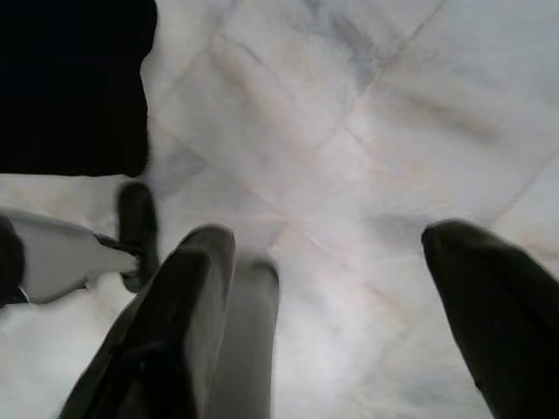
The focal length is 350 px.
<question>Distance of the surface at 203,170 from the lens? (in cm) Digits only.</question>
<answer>63.6</answer>
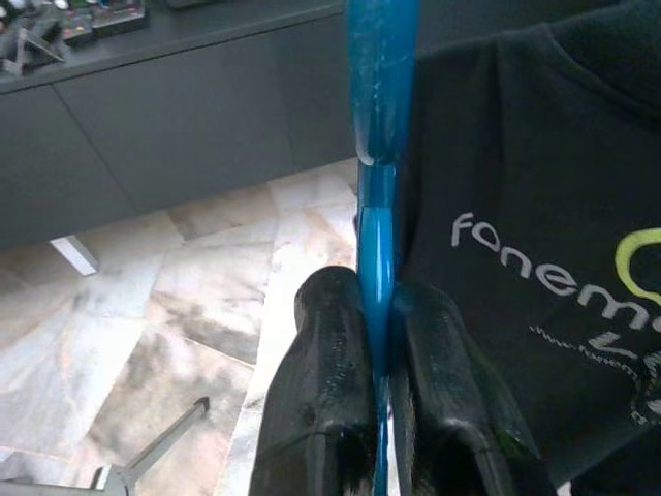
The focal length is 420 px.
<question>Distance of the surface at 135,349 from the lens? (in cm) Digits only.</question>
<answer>101.9</answer>
